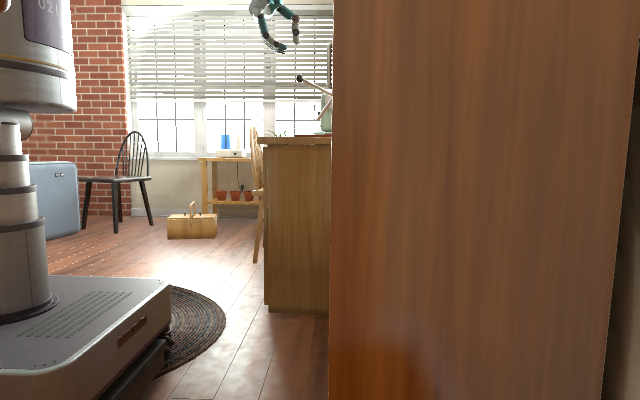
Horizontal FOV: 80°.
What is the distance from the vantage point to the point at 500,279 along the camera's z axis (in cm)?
40.8

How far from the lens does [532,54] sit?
1.242 ft

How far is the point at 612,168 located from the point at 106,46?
4.453 meters

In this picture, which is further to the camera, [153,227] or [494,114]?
[153,227]

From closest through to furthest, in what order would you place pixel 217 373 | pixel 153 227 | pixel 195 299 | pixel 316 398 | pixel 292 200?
pixel 316 398 → pixel 217 373 → pixel 292 200 → pixel 195 299 → pixel 153 227

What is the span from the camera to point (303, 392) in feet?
3.615

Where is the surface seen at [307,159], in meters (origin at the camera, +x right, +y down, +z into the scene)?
(-0.051, -0.165, 1.558)

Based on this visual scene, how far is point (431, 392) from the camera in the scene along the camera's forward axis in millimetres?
427

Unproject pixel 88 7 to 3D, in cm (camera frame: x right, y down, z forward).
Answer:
(-228.6, -190.1, 376.8)

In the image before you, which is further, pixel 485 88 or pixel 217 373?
pixel 217 373

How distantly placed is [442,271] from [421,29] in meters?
0.250

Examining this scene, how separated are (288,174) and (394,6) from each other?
1.210 m

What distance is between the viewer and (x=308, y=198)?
1.577 meters

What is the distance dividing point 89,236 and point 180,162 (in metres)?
1.188

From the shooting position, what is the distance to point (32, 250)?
0.941 metres

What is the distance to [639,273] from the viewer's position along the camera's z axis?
0.402m

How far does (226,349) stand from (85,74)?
3.698 m

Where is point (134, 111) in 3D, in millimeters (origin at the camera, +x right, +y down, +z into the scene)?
(-1944, -928, 3999)

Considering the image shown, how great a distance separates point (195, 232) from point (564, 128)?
291.9cm

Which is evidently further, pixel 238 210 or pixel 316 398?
pixel 238 210

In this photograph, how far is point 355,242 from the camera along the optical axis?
41.0 centimetres

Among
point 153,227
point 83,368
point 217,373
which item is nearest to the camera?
point 83,368

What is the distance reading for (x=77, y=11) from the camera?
12.394 ft
